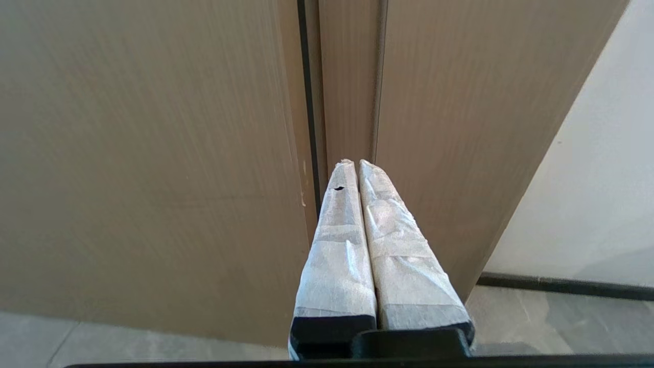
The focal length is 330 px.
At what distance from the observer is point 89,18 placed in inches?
10.40

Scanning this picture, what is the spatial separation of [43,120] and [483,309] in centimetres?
86.5

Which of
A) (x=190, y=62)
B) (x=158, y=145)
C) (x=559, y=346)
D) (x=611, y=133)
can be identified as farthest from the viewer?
(x=559, y=346)

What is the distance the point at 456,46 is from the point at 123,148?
35.2 cm

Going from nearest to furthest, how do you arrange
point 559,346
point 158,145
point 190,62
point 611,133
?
point 190,62 → point 158,145 → point 611,133 → point 559,346

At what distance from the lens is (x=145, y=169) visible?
37.9 centimetres

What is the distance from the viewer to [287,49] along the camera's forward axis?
0.27 metres

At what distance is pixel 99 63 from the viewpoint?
11.48 inches

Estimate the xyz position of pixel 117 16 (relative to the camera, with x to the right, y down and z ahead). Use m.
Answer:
(-0.165, -0.136, 0.260)

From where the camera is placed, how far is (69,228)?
1.597 feet

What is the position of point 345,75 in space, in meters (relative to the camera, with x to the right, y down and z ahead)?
(0.018, -0.115, 0.340)

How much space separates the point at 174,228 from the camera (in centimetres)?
45.2

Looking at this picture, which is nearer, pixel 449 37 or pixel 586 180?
pixel 449 37

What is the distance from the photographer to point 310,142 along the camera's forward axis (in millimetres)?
387

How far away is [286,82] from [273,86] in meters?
0.01

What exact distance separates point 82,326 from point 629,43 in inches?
44.37

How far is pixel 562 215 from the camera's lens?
0.65 m

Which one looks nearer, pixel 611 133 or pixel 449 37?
pixel 449 37

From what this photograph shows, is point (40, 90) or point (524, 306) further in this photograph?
point (524, 306)

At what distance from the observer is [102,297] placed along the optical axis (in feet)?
2.12

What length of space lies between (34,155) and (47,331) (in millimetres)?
602

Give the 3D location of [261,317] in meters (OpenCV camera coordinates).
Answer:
(-0.121, 0.235, 0.613)

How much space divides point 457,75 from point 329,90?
0.13 metres
